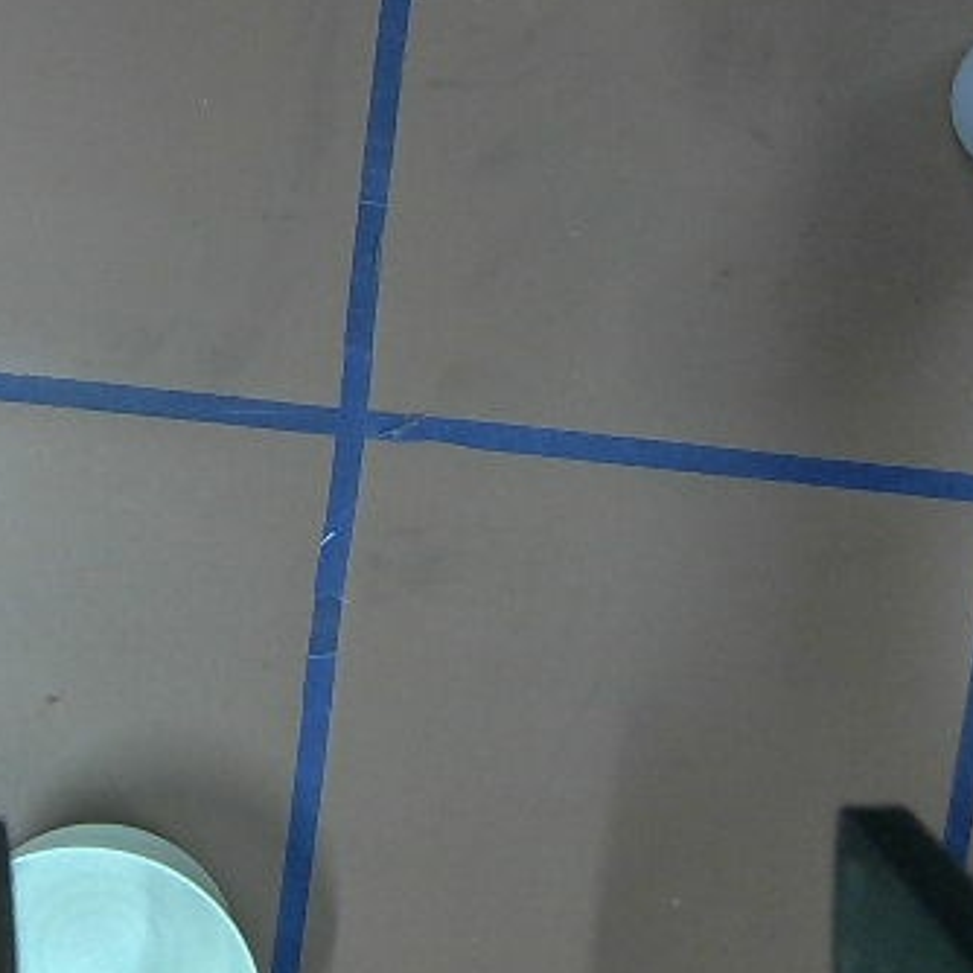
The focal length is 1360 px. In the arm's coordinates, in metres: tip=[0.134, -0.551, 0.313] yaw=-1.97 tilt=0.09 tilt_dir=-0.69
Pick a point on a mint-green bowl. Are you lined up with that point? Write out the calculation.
Mint-green bowl: at (120, 954)
Going straight down, the gripper lands at: (330, 498)
Offset right in the picture: about -0.078 m
Offset up in the picture: about -0.164 m
Picture right, in the arm's axes = (cos(yaw), sin(yaw)) = (cos(-1.97), sin(-1.97)) = (-0.389, -0.921)
Picture up, in the arm's axes = (-sin(yaw), cos(yaw)) = (0.921, -0.389)
Move = offset right * picture right + offset up * picture up = -0.078 * (-0.389, -0.921) + (-0.164) * (0.921, -0.389) = (-0.121, 0.136) m
Goal = tip + move = (0.134, -0.551) + (-0.121, 0.136) = (0.013, -0.415) m
Distance to move = sqrt((-0.121)^2 + 0.136^2) = 0.182 m
Lined up (within 0.02 m)? 0.182 >= 0.02, so no
